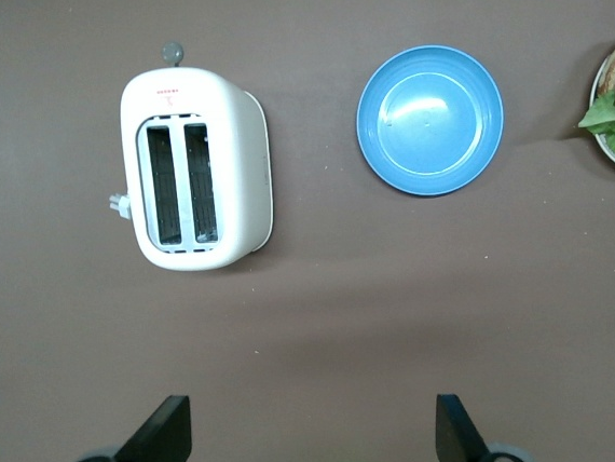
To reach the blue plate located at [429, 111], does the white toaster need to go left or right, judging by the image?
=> right
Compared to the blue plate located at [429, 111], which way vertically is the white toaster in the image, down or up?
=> down
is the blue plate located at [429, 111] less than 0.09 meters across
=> Nope.
